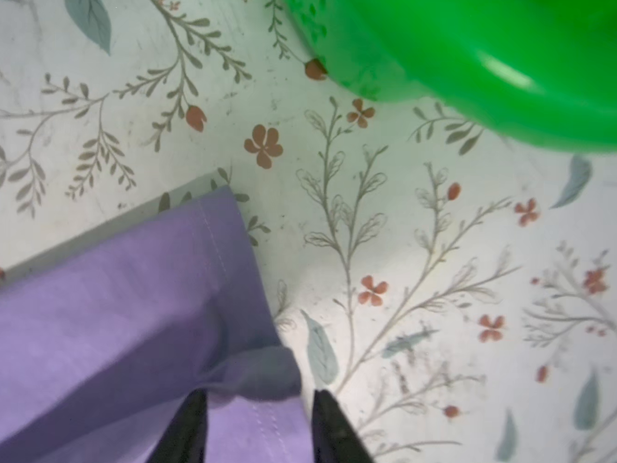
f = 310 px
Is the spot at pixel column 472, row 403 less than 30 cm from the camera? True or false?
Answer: true
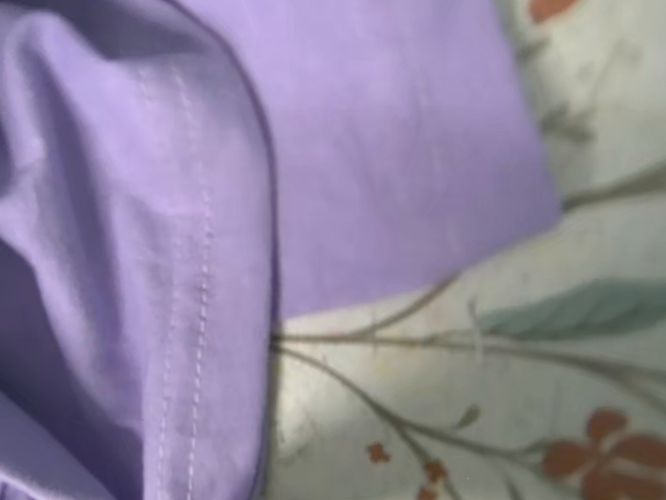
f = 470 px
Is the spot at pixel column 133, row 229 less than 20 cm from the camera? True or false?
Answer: true
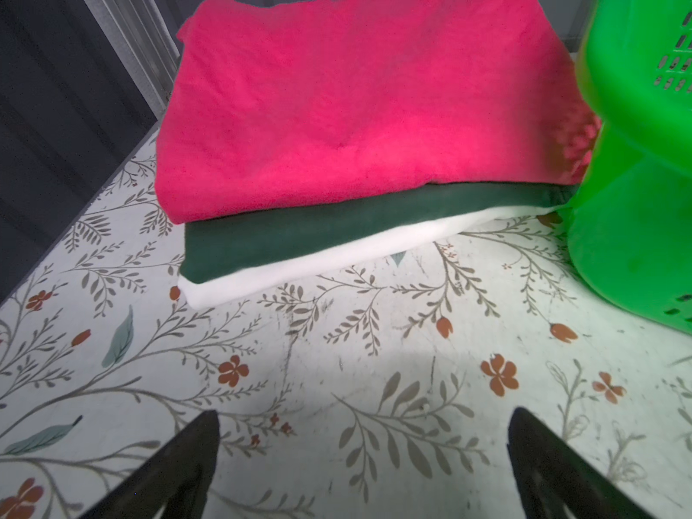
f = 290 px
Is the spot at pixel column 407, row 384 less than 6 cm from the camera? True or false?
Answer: false
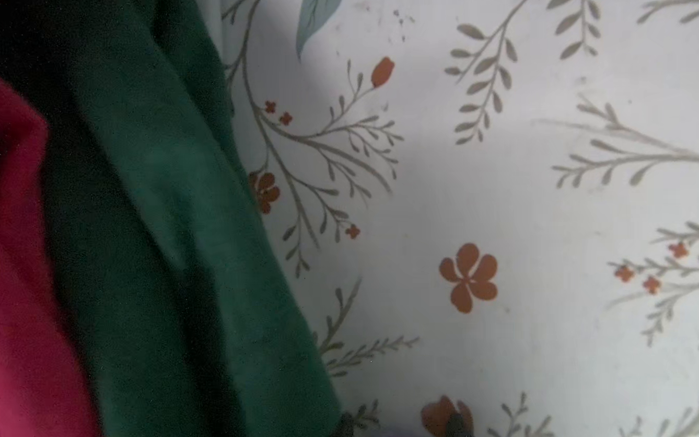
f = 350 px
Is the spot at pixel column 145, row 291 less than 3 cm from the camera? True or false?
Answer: false
